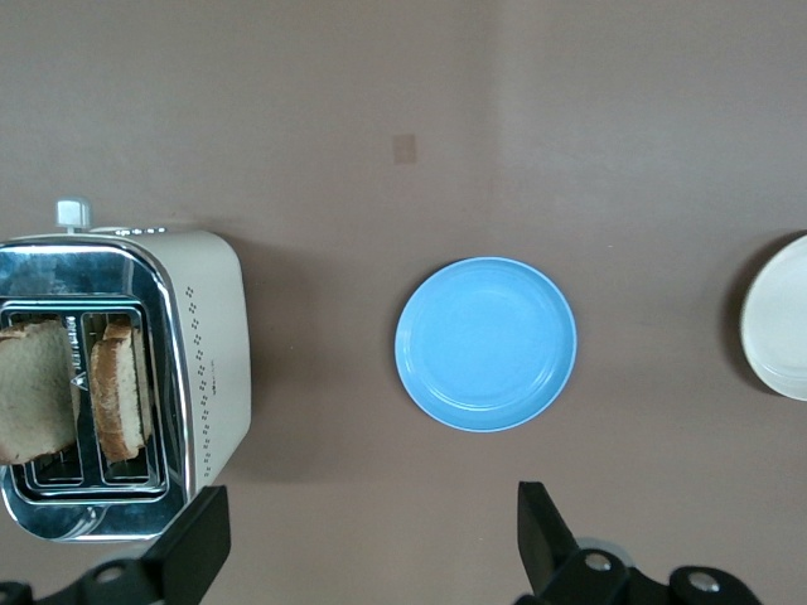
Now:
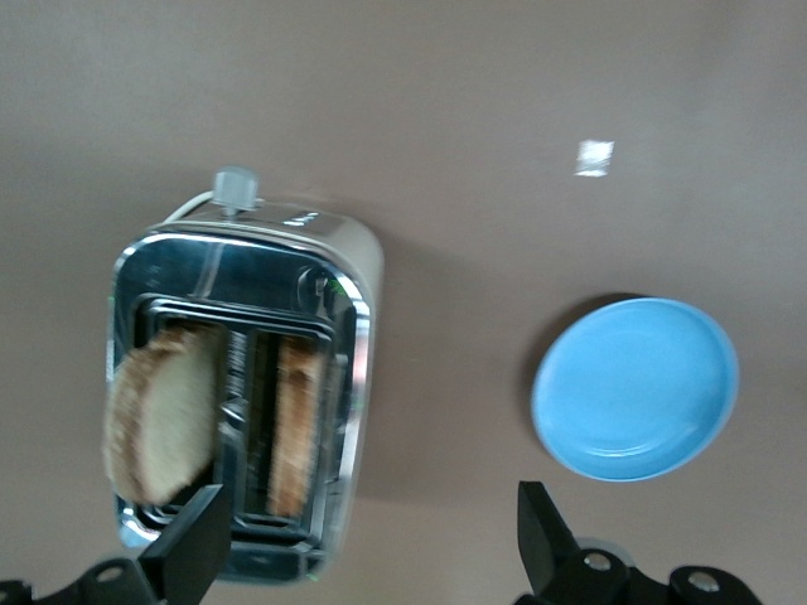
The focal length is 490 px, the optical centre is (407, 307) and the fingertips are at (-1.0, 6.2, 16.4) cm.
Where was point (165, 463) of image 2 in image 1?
[21, 430]
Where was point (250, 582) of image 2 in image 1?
[124, 538]
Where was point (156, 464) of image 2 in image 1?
[10, 430]
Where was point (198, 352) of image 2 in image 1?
[42, 338]
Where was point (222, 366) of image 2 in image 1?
[67, 348]
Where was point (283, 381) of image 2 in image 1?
[95, 344]
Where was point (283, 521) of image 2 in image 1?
[142, 476]
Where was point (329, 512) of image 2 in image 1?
[175, 461]
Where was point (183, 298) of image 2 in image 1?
[22, 296]
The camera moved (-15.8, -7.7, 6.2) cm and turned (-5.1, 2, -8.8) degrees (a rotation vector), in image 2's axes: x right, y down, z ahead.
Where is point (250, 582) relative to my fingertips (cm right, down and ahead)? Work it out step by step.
In image 1: (124, 538)
Lens distortion: small
Corrected for the turn = (124, 538) rotated by (5.1, -2, 8.8) degrees = (82, 445)
Disparity in x = 82 - 250 = -168 px
Pixels from centre = 82 - 407 = -325 px
Depth = (focal length · move right - pixels from centre · move ahead) / disparity = (490 · (-15.8) - (-325) · 6.2) / (-168) = (-7742 - (-2015)) / (-168) = -5727 / (-168) = 34.1 cm
Right of the camera ≈ -11.0 cm
Down from the camera ≈ 19.4 cm
Offset = (right, down, depth) - fingertips = (-11.0, 19.4, 34.1) - (-1.0, 6.2, 16.4) = (-10.0, 13.2, 17.7) cm
Between the fingers? no
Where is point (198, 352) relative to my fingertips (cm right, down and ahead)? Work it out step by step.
In image 1: (42, 338)
Lens distortion: small
Corrected for the turn = (42, 338) rotated by (5.1, -2, 8.8) degrees = (16, 235)
Disparity in x = 16 - 198 = -182 px
Pixels from centre = 16 - 407 = -391 px
Depth = (focal length · move right - pixels from centre · move ahead) / disparity = (490 · (-15.8) - (-391) · 6.2) / (-182) = (-7742 - (-2424.2)) / (-182) = -5317.8 / (-182) = 29.2 cm
Right of the camera = (x - centre x) · depth / focal length = (198 - 407) · 29.2 / 490 = -12.5 cm
Down from the camera = (y - centre y) · depth / focal length = (352 - 307) · 29.2 / 490 = 2.7 cm
Offset = (right, down, depth) - fingertips = (-12.5, 2.7, 29.2) - (-1.0, 6.2, 16.4) = (-11.5, -3.5, 12.8) cm
Between the fingers? no
